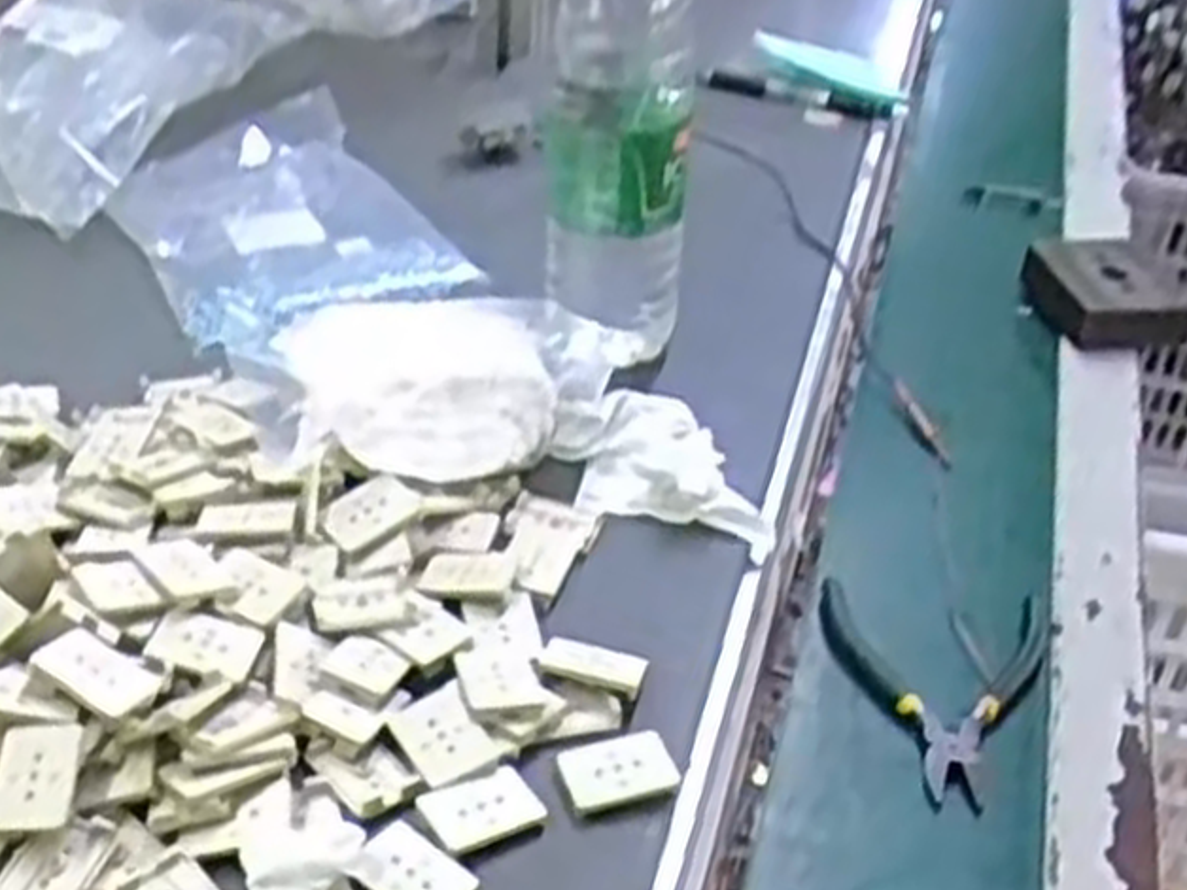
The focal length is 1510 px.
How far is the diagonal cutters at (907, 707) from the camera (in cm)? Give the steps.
Opposite edges: (825, 578), (977, 811)
Physical size ~ 11.2 cm
Apparent size = sqrt((977 - 825)**2 + (811 - 578)**2) = 278 px
Depth = focal length * physical size / apparent size = 1510 * 11.2 / 278 = 60.8 cm
